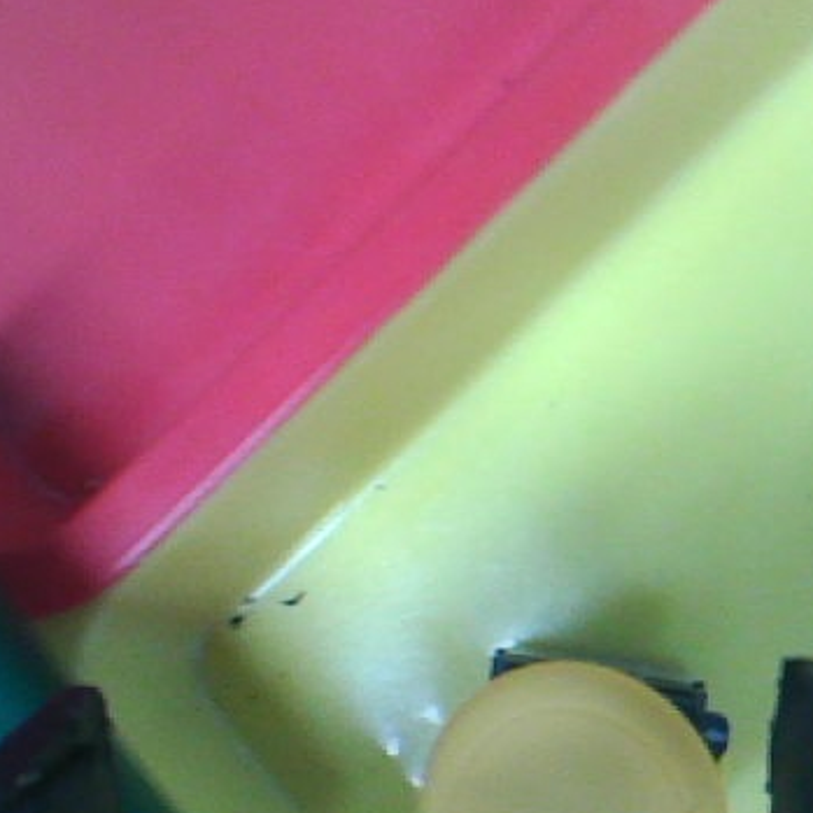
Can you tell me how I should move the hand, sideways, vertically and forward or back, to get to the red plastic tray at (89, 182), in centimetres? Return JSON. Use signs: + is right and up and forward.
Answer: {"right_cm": -7.8, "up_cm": 3.7, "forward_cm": 15.4}
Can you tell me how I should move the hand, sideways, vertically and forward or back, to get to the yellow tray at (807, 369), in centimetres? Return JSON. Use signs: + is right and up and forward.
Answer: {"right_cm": 6.7, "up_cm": 0.9, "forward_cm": 11.1}
